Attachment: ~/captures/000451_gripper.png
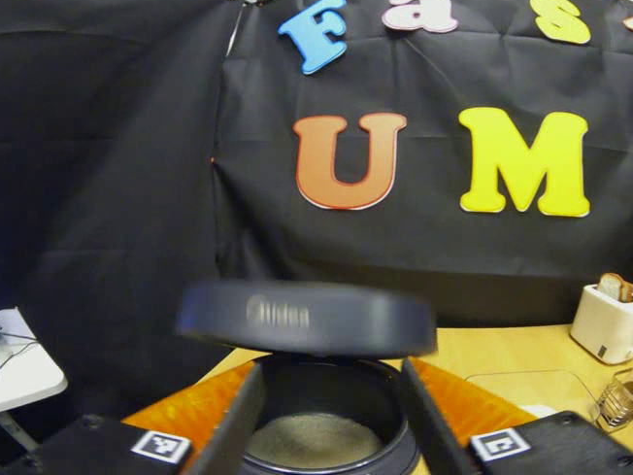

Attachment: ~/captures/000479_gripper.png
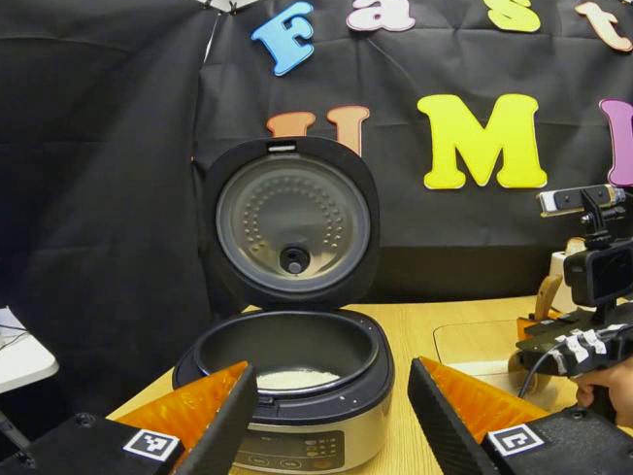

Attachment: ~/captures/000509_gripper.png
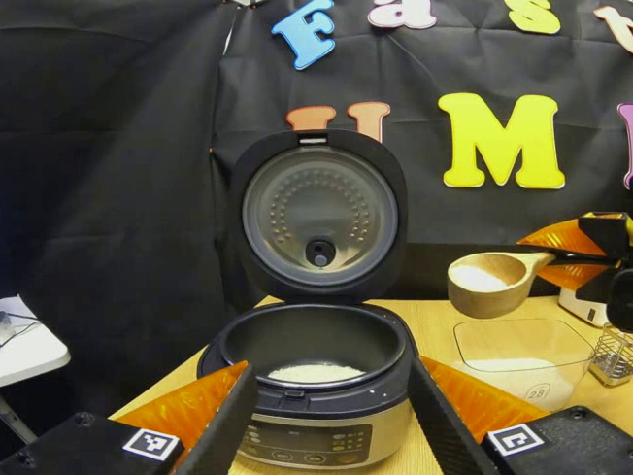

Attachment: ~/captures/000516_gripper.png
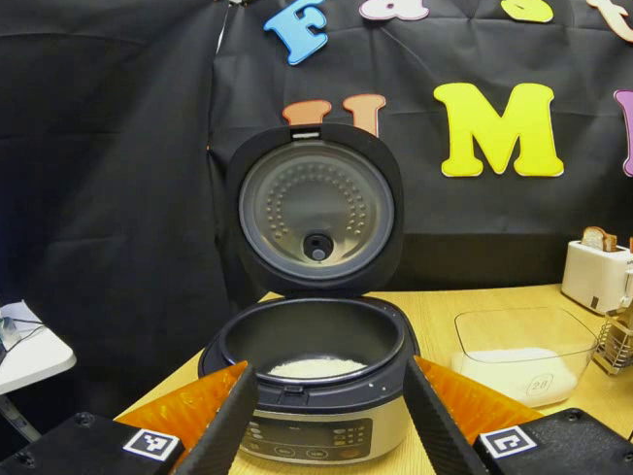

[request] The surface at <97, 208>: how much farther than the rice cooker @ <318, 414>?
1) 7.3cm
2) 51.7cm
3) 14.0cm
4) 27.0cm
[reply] 2
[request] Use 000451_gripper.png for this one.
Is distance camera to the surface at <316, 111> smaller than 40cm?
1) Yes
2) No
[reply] 2
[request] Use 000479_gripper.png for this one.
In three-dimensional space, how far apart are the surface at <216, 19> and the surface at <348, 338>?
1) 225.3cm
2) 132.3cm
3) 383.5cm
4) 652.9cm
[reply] 2
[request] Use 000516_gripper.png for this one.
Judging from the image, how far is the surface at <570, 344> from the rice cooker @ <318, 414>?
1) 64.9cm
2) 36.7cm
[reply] 2
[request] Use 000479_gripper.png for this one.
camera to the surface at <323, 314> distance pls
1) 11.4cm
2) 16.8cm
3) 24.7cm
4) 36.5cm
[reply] 4
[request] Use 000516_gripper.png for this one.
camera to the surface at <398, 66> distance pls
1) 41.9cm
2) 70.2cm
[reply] 2
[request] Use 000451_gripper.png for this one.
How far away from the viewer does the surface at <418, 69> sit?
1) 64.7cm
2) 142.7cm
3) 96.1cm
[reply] 1
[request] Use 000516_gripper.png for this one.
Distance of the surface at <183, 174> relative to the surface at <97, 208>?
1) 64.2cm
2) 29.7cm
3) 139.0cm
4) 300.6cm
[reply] 2
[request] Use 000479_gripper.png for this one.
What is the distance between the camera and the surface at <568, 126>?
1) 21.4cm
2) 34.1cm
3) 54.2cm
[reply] 3
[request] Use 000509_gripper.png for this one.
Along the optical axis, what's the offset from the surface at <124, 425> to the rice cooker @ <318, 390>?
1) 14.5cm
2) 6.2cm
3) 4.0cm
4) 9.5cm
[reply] 1
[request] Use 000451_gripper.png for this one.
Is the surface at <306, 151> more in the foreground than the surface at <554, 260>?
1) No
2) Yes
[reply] 1
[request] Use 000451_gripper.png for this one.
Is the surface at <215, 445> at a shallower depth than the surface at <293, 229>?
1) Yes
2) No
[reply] 1
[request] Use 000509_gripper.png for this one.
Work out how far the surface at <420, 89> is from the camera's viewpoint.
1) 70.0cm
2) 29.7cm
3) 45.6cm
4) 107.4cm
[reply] 1
